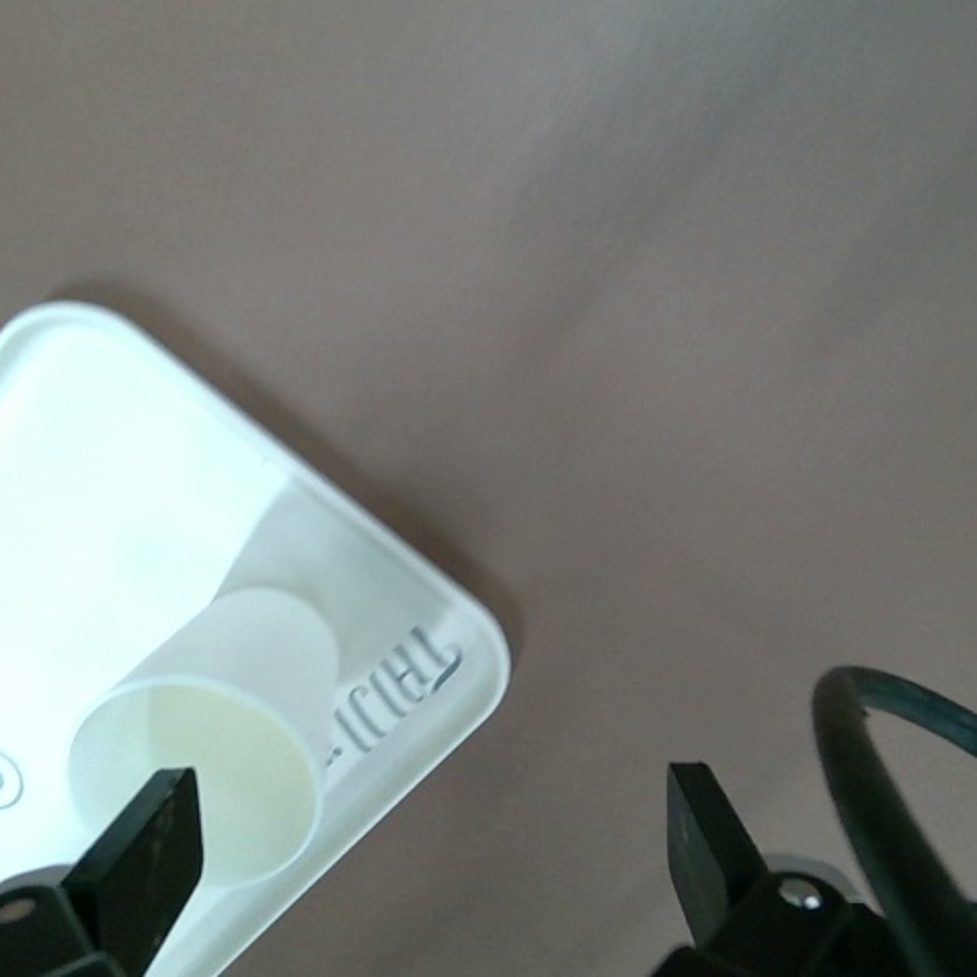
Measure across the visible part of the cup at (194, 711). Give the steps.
Real size ≈ 6.4 cm
Opposite edges: (124, 677), (321, 775)
Size in pixels = √((321 − 124)² + (775 − 677)²) = 220 px
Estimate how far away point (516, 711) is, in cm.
31.9
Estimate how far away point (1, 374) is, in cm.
27.3
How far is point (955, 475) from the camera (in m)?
0.284
